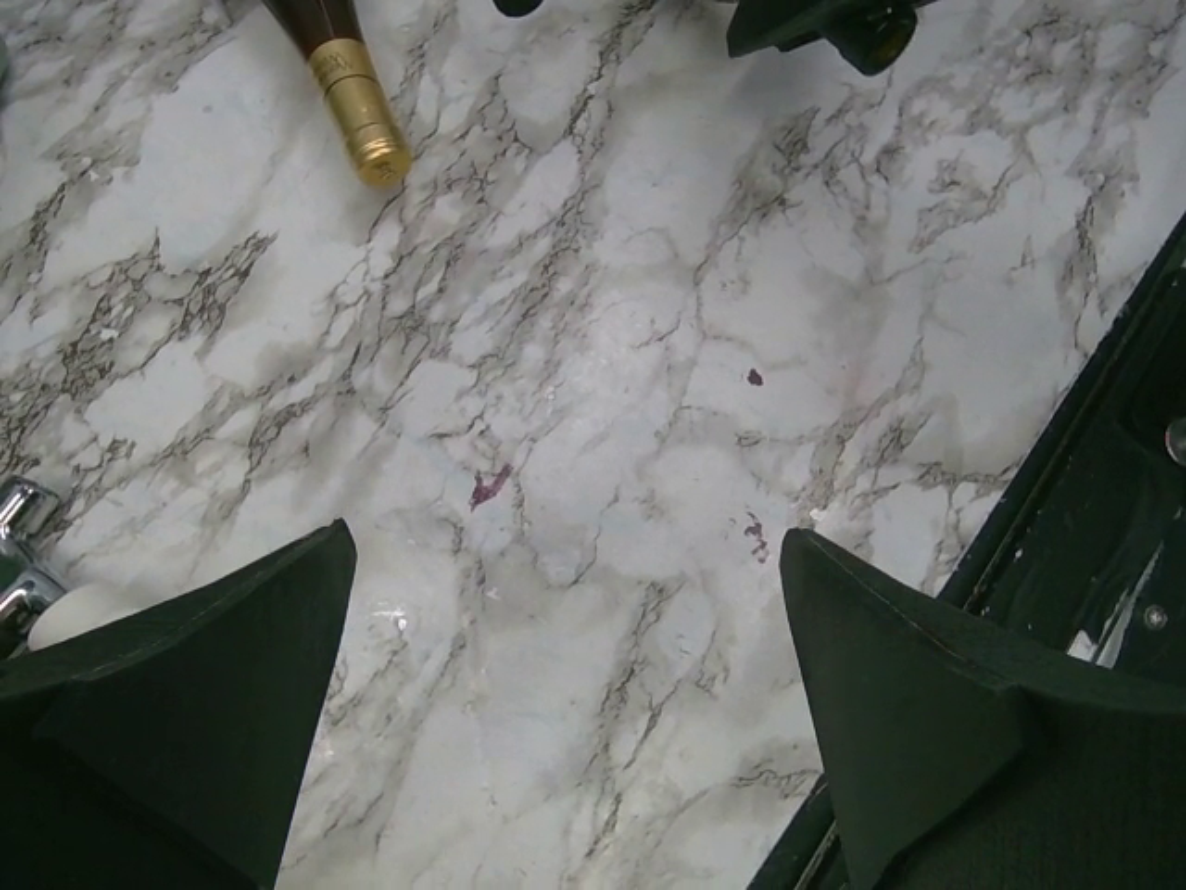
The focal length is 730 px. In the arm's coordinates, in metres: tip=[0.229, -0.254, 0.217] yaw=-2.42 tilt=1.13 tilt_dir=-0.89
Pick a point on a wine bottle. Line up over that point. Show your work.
Wine bottle: at (323, 28)
Spot straight below the gripper: (546, 603)
Offset right in the picture ≈ -0.112 m
Offset up in the picture ≈ 0.262 m
Picture right, in the arm's axes = (cos(yaw), sin(yaw)) = (cos(-2.42), sin(-2.42)) = (-0.751, -0.661)
Picture up, in the arm's axes = (-sin(yaw), cos(yaw)) = (0.661, -0.751)
Move = offset right · picture right + offset up · picture up = -0.112 · (-0.751, -0.661) + 0.262 · (0.661, -0.751) = (0.257, -0.123) m
Target = tip + move = (0.229, -0.254) + (0.257, -0.123) = (0.486, -0.377) m
Length of the move = √(0.257² + (-0.123)²) = 0.285 m
Lined up before the move (within 0.02 m)? 0.285 ≥ 0.02, so no
